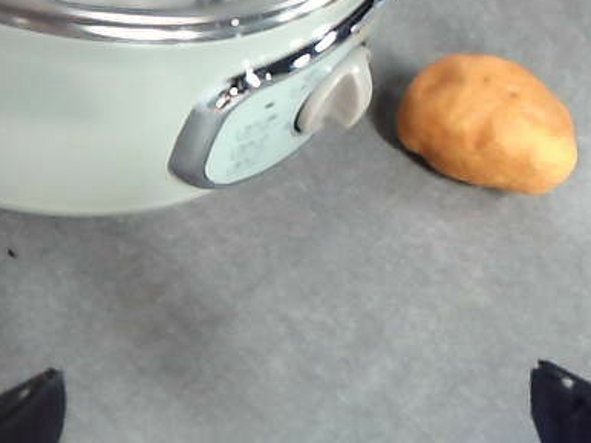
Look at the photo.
point <29, 26> compared to point <502, 393>, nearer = point <29, 26>
point <431, 5> distance to camera = 424 mm
point <389, 433> depth value = 311 mm
point <250, 224> distance from viewpoint = 330 mm
range point <389, 433> to point <455, 40> = 236 mm
point <518, 103> camera depth = 345 mm
